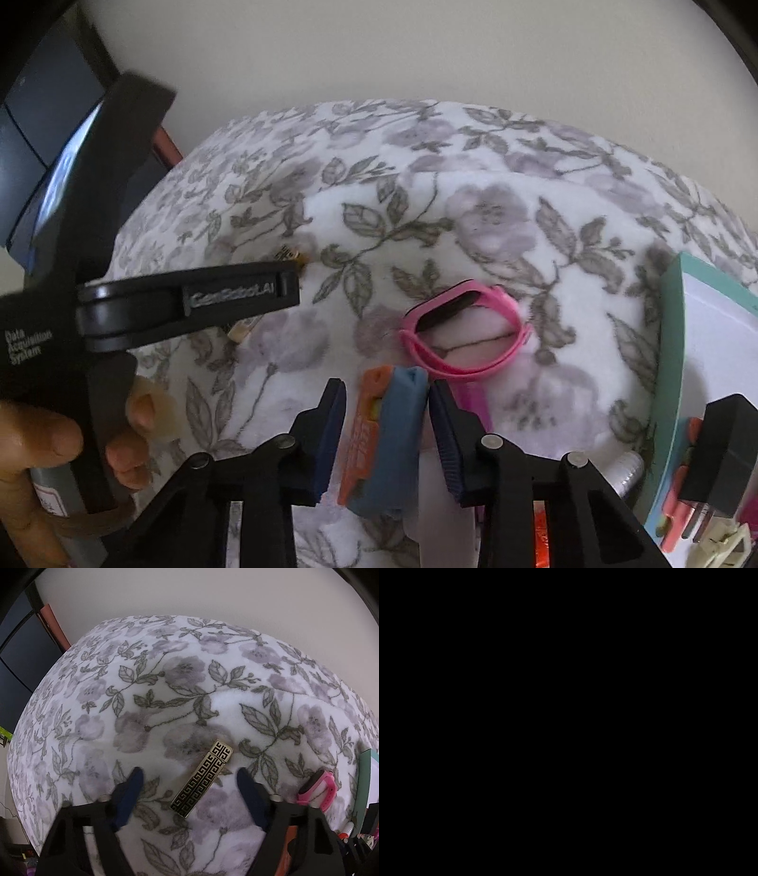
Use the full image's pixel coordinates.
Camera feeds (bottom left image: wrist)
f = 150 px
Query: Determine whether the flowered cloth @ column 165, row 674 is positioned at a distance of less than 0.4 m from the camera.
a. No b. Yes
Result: b
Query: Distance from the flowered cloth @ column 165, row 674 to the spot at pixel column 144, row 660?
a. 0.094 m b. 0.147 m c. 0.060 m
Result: c
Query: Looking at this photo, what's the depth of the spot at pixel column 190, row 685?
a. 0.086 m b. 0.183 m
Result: b
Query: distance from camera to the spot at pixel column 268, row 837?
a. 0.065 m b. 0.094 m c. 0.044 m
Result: c
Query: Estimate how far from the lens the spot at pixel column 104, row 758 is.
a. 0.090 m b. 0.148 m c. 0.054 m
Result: b
